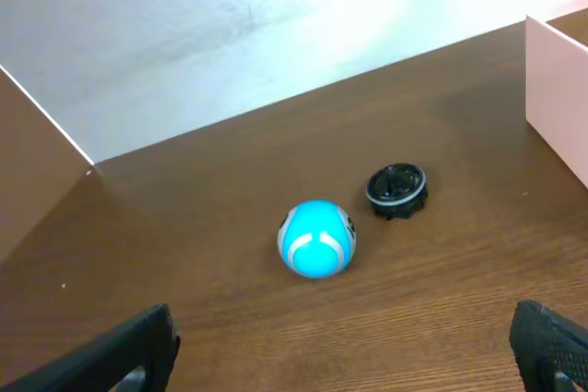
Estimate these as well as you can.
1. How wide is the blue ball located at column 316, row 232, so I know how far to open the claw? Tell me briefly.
The estimated width of the blue ball located at column 316, row 232 is 0.057 metres.
